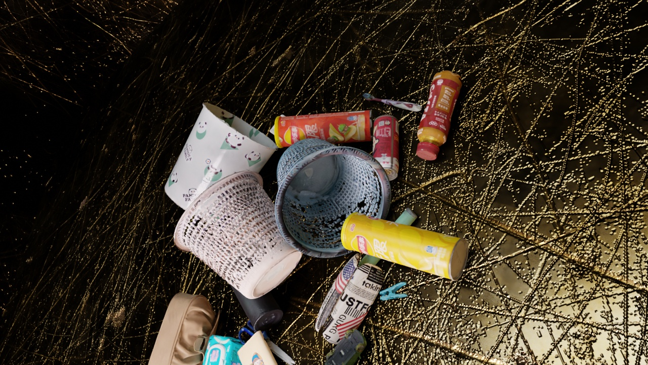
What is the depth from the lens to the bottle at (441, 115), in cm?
90.1
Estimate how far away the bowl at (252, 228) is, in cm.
115.6
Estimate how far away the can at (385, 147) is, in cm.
96.2
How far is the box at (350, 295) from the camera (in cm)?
85.3
